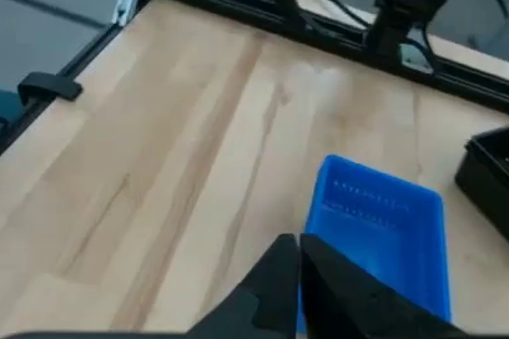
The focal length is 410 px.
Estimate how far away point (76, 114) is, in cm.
42.5
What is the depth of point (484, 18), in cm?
308.6
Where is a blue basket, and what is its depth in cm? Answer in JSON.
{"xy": [376, 214], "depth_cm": 39.4}
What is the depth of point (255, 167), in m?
0.432
